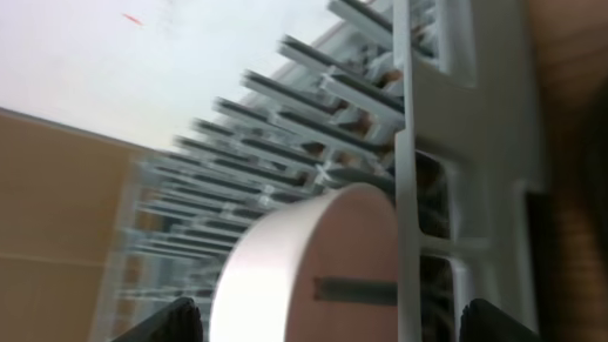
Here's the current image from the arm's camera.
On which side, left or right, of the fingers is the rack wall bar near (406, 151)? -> Going by the photo, right.
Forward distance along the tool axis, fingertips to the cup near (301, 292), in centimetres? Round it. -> Something like 3 centimetres.
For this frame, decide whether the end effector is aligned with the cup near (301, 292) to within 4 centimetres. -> yes
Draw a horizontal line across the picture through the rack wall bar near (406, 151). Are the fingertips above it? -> No.
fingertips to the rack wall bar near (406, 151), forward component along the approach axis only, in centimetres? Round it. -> Approximately 5 centimetres.
